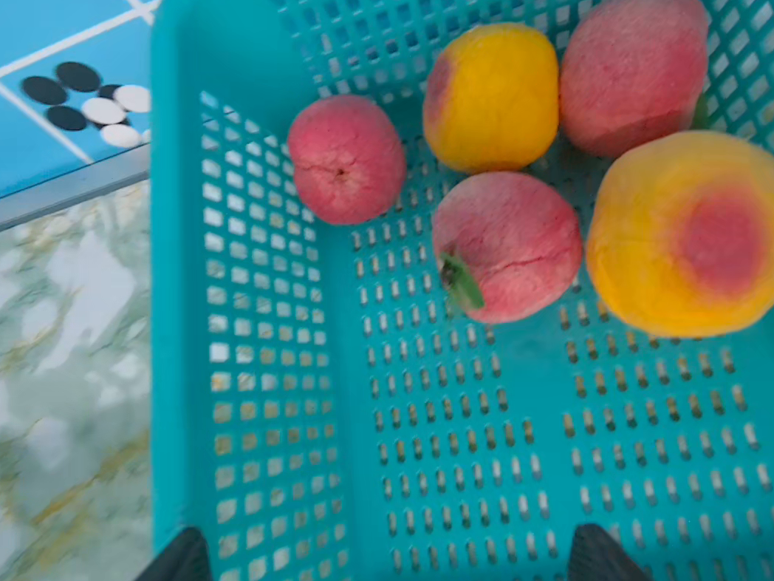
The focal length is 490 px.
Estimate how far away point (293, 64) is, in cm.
24.8
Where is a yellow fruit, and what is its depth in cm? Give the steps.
Location: (492, 83)
Opposite edges: (425, 98), (557, 98)
Apparent size = 557 - 425 = 132 px
Real size: about 5.8 cm
Distance = focal length * real size / apparent size = 490 * 5.8 / 132 = 21.5 cm
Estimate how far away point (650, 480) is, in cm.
21.4
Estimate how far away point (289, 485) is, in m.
0.204
